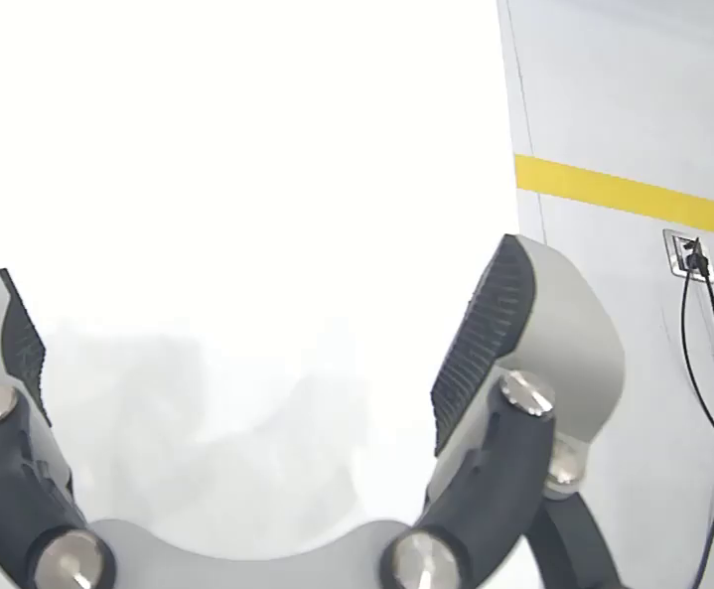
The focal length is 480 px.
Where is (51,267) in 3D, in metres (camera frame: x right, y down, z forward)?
(-0.129, -0.008, 0.188)

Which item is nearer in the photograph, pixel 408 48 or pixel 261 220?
pixel 261 220

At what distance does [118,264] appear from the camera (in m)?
0.197

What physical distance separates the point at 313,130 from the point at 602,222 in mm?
1241

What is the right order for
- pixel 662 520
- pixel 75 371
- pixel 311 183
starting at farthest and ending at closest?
pixel 662 520, pixel 311 183, pixel 75 371

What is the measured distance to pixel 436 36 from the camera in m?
0.297

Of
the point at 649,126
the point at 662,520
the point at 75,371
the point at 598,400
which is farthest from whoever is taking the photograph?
the point at 649,126

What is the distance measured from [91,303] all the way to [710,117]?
191.2 cm

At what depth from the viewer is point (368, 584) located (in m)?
0.063

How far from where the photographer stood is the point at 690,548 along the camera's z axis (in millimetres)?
1118

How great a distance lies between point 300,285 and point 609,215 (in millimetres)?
1305

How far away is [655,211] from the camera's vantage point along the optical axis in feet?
4.524

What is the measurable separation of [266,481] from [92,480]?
0.208ft

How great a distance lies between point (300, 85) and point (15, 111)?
14.8 centimetres

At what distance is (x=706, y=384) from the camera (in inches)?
49.81

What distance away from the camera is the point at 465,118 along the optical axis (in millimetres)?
282

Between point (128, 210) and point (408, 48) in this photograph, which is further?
point (408, 48)

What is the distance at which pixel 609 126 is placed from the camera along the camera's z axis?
140.7 centimetres

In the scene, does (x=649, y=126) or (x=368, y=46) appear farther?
(x=649, y=126)

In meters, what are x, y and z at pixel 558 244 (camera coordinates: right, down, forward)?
(0.483, -0.116, 1.239)

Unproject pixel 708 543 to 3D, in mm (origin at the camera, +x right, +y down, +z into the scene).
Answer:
(715, 507, 1139)

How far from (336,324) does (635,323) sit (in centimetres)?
121.8

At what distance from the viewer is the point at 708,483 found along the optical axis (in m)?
1.184
